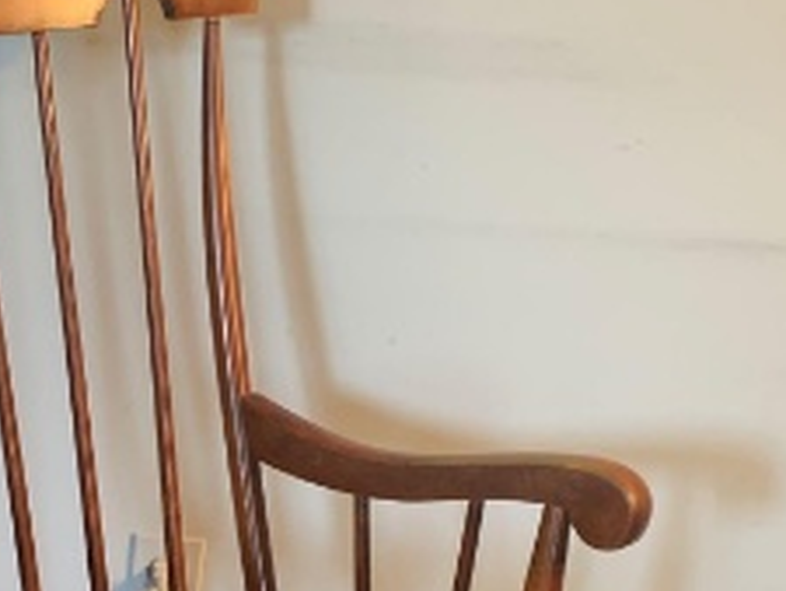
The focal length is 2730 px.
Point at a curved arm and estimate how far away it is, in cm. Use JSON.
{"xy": [452, 477], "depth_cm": 209.9}
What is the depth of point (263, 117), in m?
2.332
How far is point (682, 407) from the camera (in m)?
2.407
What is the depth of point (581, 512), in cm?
203.4
